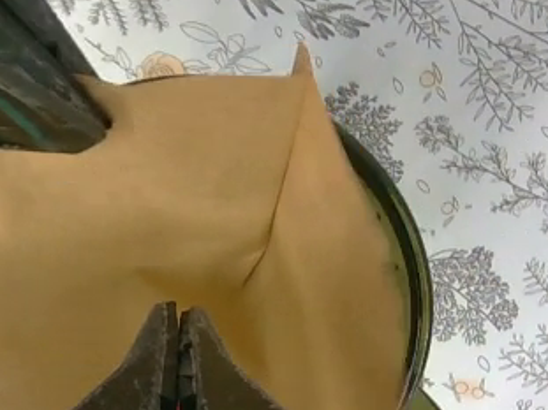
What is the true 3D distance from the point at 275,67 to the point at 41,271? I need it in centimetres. 21.9 centimetres or so.
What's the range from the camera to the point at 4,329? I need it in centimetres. The point at 4,329 sits about 15.9 centimetres away.
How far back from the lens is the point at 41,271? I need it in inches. I'd say 6.1 inches.
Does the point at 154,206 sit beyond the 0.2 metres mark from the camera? no
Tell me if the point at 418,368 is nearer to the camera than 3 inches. no
